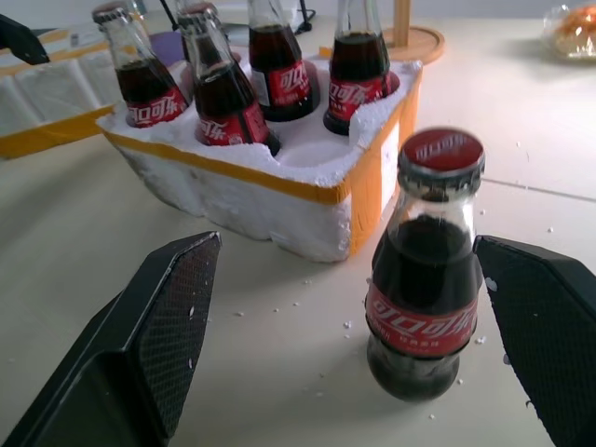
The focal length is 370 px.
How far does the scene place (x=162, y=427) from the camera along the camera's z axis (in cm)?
6.3

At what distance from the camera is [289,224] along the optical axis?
0.283 m

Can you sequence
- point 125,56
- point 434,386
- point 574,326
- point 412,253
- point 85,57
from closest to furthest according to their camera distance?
point 574,326, point 412,253, point 434,386, point 125,56, point 85,57

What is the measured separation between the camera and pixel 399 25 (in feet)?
1.820

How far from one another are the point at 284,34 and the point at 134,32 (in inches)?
4.89

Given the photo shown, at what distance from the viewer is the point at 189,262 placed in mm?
79

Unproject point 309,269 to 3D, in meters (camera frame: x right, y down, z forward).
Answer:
(0.013, 0.040, 0.305)

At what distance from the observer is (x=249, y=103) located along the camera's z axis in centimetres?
29.1

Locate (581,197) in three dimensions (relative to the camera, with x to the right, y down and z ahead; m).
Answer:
(0.244, -0.019, 0.310)

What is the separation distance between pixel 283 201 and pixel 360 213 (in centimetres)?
6.3

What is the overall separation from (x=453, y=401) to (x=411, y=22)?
0.602 metres

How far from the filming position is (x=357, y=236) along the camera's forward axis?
295mm

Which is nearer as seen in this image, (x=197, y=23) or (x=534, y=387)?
(x=534, y=387)

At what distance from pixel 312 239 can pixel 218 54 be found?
153mm

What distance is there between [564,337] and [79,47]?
608mm

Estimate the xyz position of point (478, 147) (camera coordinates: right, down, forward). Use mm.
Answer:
(66, -26, 132)

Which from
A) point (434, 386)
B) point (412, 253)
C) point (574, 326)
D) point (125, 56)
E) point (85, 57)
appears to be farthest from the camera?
point (85, 57)

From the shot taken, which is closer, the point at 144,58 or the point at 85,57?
the point at 144,58

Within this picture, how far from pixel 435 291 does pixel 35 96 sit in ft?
1.816

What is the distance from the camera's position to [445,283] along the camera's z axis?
0.156 meters

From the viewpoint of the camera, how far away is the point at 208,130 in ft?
0.948

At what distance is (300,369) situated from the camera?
0.828ft

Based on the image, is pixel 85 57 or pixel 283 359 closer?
pixel 283 359
